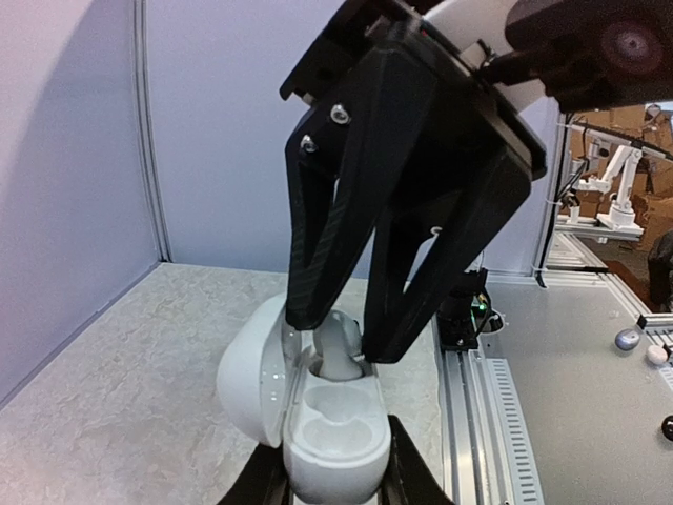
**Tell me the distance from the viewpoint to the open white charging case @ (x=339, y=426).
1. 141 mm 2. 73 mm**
2. 73 mm

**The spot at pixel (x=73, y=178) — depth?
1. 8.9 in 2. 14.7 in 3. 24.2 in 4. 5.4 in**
3. 24.2 in

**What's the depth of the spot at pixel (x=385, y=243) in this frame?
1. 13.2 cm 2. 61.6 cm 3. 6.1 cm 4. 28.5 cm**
1. 13.2 cm

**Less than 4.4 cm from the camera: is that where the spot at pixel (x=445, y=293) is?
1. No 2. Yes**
1. No

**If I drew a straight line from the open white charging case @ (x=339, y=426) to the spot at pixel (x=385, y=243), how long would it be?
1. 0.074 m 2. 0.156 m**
1. 0.074 m

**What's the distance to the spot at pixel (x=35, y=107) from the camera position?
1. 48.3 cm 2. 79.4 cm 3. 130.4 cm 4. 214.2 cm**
1. 48.3 cm

